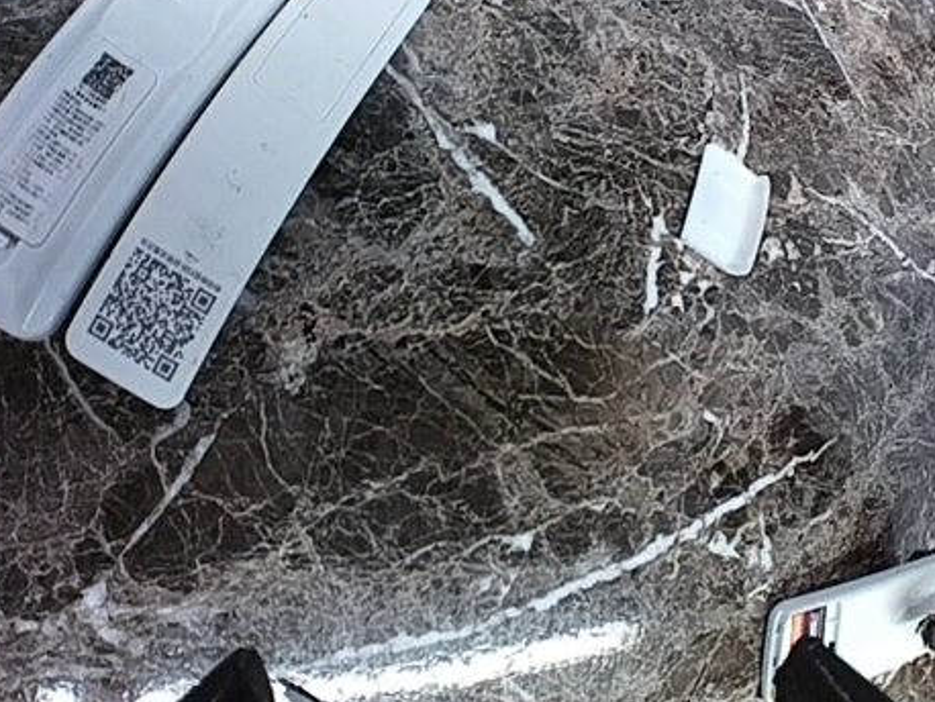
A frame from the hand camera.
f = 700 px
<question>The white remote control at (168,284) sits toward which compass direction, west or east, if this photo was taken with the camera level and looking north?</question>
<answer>West</answer>
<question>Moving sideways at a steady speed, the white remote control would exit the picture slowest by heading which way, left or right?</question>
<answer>Right</answer>
